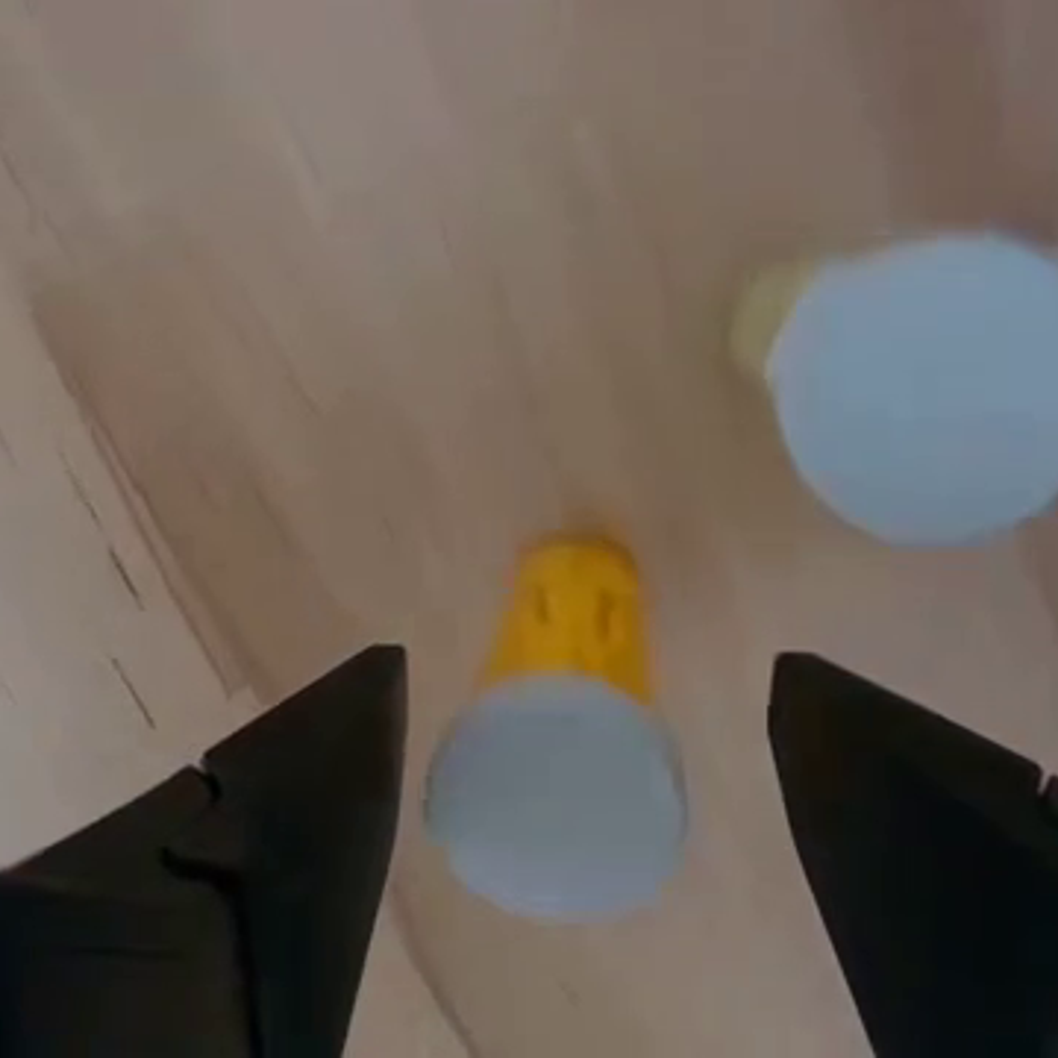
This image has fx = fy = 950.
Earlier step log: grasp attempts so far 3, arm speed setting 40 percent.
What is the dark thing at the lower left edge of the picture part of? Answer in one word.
Gripper
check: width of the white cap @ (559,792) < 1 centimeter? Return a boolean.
False
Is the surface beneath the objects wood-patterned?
Yes, it is.
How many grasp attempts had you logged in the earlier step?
3 attempts
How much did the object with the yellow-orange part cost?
I can't tell its price from the photo.
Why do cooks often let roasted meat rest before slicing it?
Resting helps the meat keep more of its juices when it is cut.
